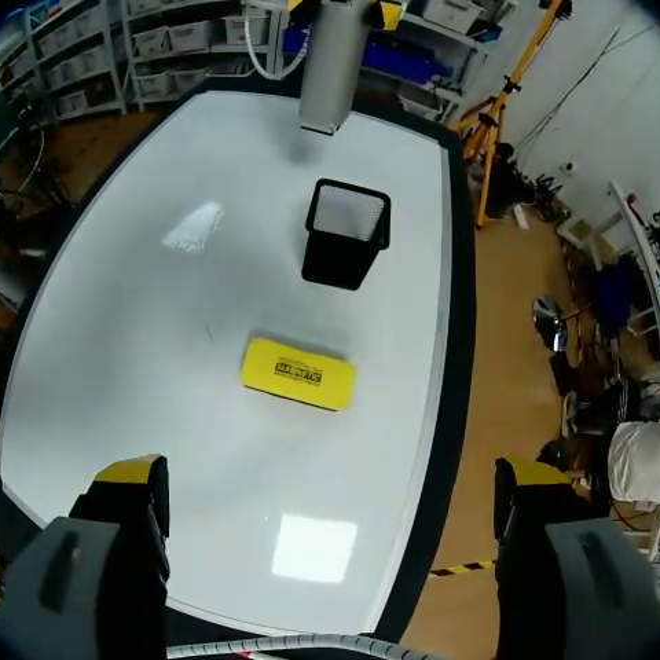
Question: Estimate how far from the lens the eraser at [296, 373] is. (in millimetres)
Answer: That's 277 millimetres.

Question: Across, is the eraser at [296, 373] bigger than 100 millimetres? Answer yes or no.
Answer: no

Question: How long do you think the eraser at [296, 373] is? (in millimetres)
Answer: Around 110 millimetres, longest side.

